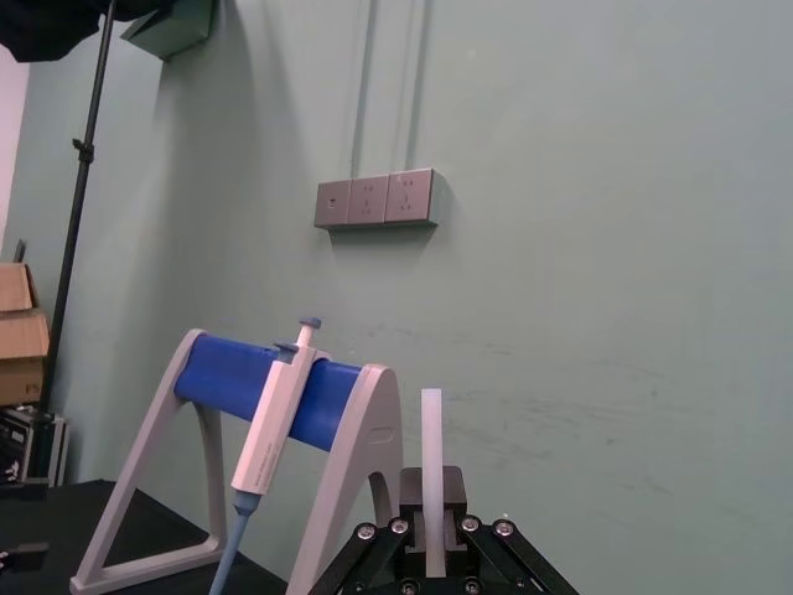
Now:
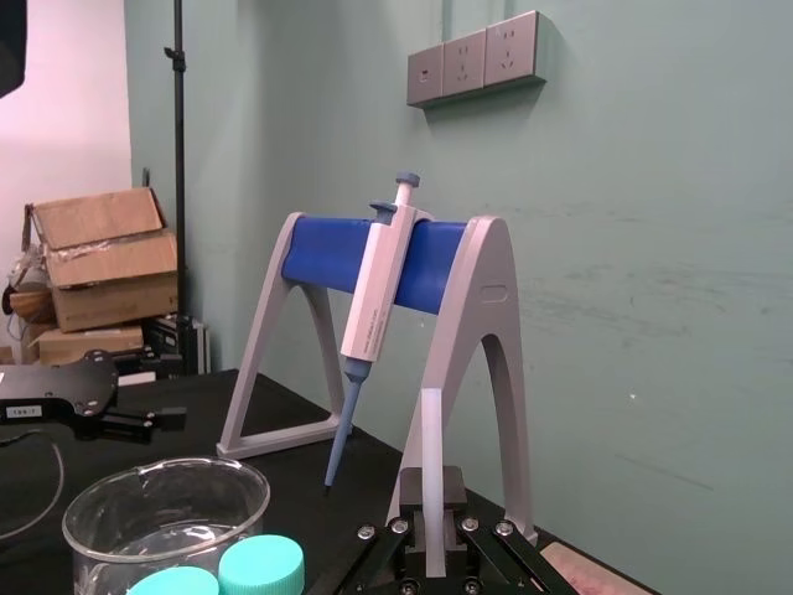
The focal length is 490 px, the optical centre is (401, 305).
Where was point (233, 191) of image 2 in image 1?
[124, 279]
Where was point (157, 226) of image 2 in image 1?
[27, 305]
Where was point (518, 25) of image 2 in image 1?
[416, 177]
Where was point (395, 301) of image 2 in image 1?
[290, 435]
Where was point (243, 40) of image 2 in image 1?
[157, 137]
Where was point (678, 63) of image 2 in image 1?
[541, 229]
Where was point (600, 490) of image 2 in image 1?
out of view
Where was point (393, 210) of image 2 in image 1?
[295, 350]
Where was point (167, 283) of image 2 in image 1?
[28, 370]
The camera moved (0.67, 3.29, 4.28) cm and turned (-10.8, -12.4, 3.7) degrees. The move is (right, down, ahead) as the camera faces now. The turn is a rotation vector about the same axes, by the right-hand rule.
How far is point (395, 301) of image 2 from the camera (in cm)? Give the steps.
In image 1: (290, 435)
Lens distortion: small
Corrected for the turn = (290, 435) rotated by (10.8, 12.4, -3.7) degrees = (405, 341)
Shift in y = 341 - 301 = 40 px
Pixels from centre = 341 - 305 = 36 px
Depth = (focal length * move down - pixels from centre * move ahead) / shift = (490 * 3.29 - 36 * 4.28) / 40 = (1612.1 - 154.08) / 40 = 1458.02 / 40 = 36.5 cm
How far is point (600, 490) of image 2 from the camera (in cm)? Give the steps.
In image 1: out of view, so can't triangulate
Depth: about 67.6 cm
